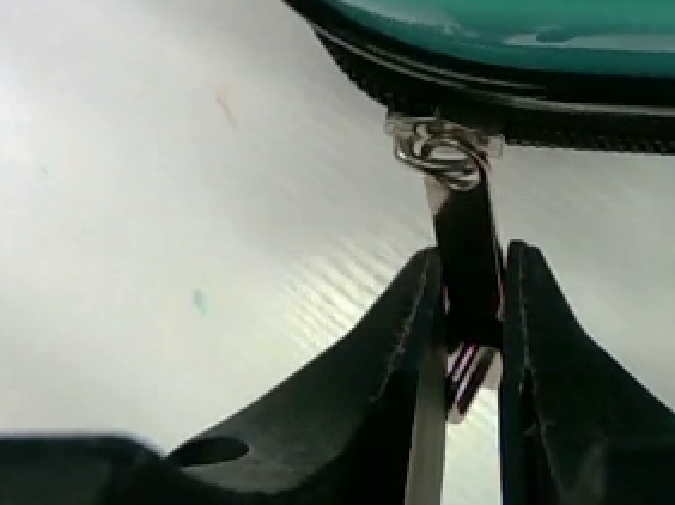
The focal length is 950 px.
camera depth of the point at (168, 393) = 28 cm.
the point at (10, 144) z distance from camera = 31 cm.
closer one (the point at (32, 187), the point at (630, 405)) = The point at (630, 405).
depth of the point at (111, 216) = 29 cm.
the point at (424, 410) z-depth = 11 cm.
viewer distance to the point at (10, 15) = 31 cm.
3D distance between the point at (10, 144) and the point at (168, 393) = 9 cm.
the point at (32, 187) / the point at (10, 15) distance = 6 cm.
